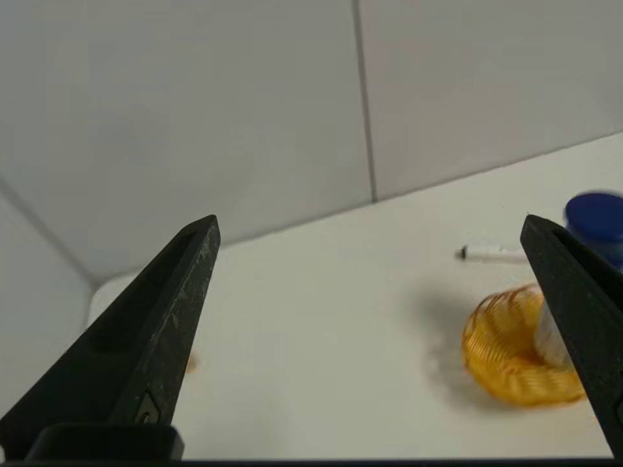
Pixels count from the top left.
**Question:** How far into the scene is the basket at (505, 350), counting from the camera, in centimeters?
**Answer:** 39.2 centimeters

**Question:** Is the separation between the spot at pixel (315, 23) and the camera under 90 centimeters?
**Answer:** yes

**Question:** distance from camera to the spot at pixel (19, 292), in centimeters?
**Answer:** 44.6 centimeters

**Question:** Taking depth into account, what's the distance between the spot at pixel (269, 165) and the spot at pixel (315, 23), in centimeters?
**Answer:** 17.1 centimeters

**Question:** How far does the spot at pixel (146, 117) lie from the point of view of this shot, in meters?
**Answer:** 0.437 meters

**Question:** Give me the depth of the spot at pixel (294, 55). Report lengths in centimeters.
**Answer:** 42.3 centimeters

